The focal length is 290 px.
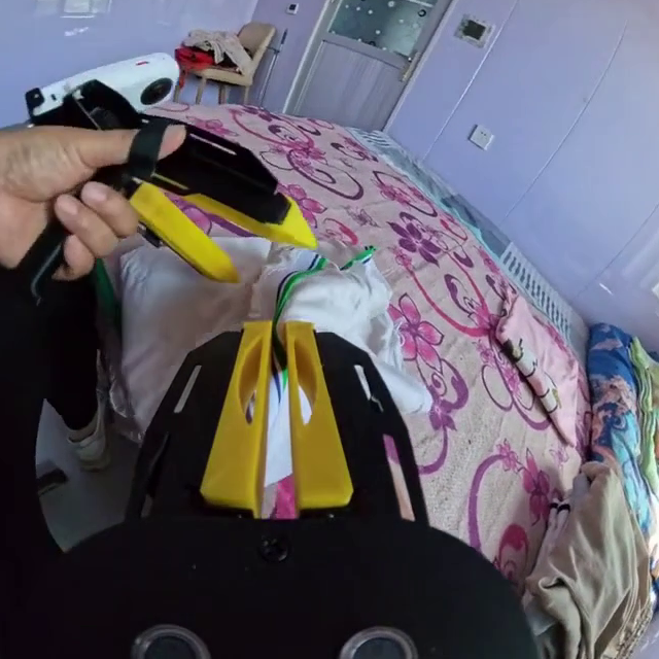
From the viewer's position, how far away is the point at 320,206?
0.423m

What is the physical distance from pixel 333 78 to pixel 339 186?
1295 millimetres

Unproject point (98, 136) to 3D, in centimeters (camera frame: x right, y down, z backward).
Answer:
(-10.5, -9.3, -8.9)

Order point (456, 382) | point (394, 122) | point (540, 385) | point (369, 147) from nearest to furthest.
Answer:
point (456, 382), point (540, 385), point (369, 147), point (394, 122)

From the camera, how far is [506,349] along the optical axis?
0.412m

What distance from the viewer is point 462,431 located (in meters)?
0.282

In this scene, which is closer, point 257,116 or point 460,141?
point 257,116

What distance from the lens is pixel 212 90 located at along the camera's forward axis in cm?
136.6

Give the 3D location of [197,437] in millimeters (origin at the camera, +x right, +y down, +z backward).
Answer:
(-34, 28, -67)

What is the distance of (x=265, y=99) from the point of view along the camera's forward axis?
1468 mm

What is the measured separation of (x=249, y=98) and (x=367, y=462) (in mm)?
2148

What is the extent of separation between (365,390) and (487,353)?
1.241 feet

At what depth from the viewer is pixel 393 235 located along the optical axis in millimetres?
478

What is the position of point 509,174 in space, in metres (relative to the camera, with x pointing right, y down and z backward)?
(0.735, -0.596, -0.951)

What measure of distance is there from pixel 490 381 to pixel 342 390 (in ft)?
1.143

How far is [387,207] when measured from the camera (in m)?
0.546

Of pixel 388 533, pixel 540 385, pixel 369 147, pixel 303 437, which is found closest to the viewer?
pixel 388 533

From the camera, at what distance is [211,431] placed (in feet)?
0.228

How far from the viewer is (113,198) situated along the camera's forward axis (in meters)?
0.112

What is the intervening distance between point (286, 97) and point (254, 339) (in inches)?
74.94

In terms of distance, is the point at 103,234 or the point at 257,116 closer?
the point at 103,234

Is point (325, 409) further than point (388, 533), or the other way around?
point (325, 409)
